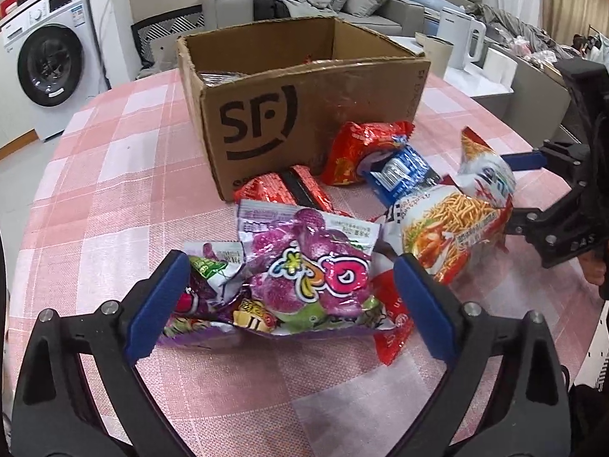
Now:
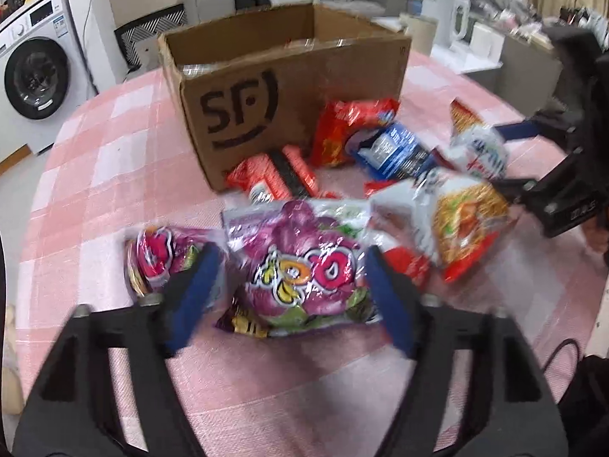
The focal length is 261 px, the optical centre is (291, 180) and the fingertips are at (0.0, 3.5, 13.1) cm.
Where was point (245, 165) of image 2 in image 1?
[256, 182]
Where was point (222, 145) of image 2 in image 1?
[236, 156]
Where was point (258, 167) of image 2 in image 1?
[269, 185]
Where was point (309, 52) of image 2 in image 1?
[331, 69]
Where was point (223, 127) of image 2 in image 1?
[239, 138]
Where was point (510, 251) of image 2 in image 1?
[507, 278]
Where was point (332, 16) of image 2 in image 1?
[353, 33]
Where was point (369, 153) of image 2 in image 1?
[381, 174]
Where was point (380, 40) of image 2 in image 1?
[401, 62]
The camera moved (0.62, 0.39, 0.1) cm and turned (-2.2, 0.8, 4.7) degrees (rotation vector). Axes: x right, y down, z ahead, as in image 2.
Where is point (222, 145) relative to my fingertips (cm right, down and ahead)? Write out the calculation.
Match in image 1: (236, 156)
Lens distortion: small
Without the rotation = (236, 156) rotated by (2.2, -0.8, -4.7) degrees = (230, 151)
Disparity in x = 230 - 222 = 8 px, too small to triangulate
Estimated depth: about 17.9 cm
Right of the camera: about -4.9 cm
Down from the camera: about -2.5 cm
From the fingertips = (right, down, depth) - fingertips = (-4.9, -2.5, 17.9) - (0.0, 3.5, 13.1) = (-4.9, -6.0, 4.8) cm
Between the fingers? no
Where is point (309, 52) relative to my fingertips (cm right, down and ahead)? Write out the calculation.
Match in image 1: (331, 69)
Lens distortion: small
Without the rotation = (331, 69) rotated by (2.2, -0.8, -4.7) degrees = (318, 54)
Disparity in x = 318 - 309 = 9 px, too small to triangulate
Estimated depth: about 15.8 cm
Right of the camera: about 1.2 cm
Down from the camera: about -8.5 cm
From the fingertips = (right, down, depth) - fingertips = (1.2, -8.5, 15.8) - (0.0, 3.5, 13.1) = (1.2, -12.0, 2.7) cm
Between the fingers? no
